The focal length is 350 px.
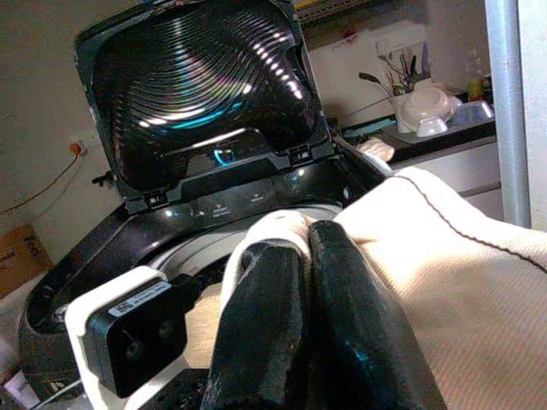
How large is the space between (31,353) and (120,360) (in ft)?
1.408

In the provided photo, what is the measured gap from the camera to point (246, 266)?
82 millimetres

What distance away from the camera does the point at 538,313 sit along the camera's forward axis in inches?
3.12

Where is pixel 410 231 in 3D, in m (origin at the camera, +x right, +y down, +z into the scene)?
(0.045, 0.010, 0.110)

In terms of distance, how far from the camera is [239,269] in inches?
3.39

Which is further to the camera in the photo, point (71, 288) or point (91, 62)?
point (91, 62)

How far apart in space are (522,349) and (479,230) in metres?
0.044

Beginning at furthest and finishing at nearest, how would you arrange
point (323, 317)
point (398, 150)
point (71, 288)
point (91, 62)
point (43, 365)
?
point (398, 150) → point (91, 62) → point (71, 288) → point (43, 365) → point (323, 317)

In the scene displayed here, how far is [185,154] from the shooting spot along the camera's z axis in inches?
28.84

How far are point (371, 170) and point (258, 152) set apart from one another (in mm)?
266

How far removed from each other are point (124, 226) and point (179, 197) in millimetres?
135

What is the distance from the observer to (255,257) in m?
0.079

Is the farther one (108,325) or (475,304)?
(108,325)

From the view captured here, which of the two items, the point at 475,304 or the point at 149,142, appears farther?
the point at 149,142

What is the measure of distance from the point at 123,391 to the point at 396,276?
127 mm

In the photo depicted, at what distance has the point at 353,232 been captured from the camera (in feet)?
0.360

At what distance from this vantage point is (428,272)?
0.098 m

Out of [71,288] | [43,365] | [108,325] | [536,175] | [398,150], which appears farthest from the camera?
[398,150]

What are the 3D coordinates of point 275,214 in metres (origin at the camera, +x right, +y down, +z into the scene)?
(0.002, 0.004, 0.105)

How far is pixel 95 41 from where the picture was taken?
693 mm

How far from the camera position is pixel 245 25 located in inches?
25.90

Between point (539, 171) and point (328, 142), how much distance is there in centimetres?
44.7

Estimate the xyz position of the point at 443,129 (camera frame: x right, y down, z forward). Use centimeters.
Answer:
(49.0, -20.1, 97.1)
